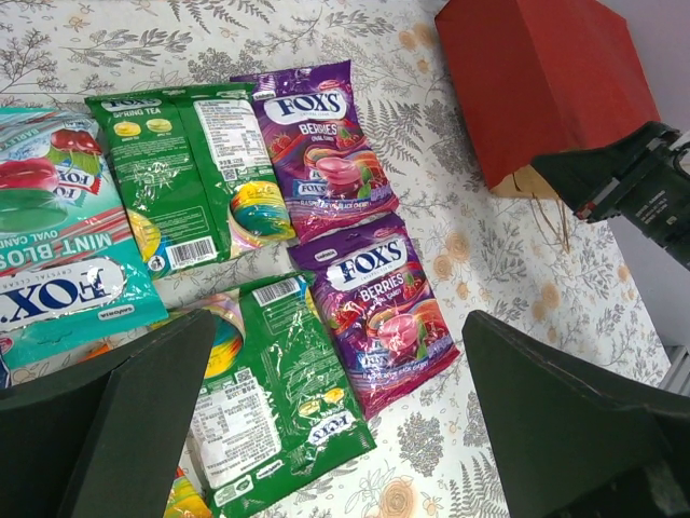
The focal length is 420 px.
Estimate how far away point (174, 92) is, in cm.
34.1
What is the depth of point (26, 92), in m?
0.310
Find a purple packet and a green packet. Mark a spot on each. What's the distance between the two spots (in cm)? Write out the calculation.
Purple packet: pixel (377, 302), depth ≈ 40.5 cm
Green packet: pixel (278, 420), depth ≈ 32.2 cm
Offset in the image plane ≈ 11.7 cm
Depth offset = 40.5 − 32.2 = 8.3 cm
Straight-line distance = √(offset in the image plane² + depth offset²) = √(11.7² + 8.3²) = 14.3 cm
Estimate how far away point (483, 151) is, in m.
0.533
